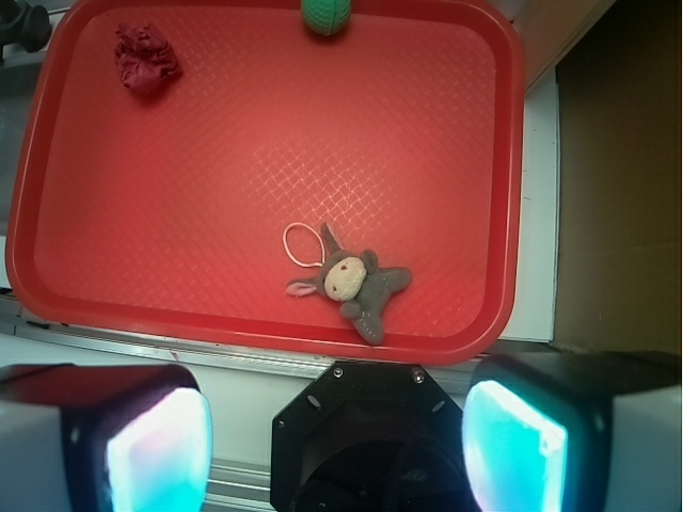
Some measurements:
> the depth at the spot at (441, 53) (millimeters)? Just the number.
303
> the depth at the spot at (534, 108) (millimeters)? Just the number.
307
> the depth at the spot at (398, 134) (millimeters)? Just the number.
299
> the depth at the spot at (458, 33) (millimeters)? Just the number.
303
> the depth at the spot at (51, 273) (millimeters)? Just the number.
293
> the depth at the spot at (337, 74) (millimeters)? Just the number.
302
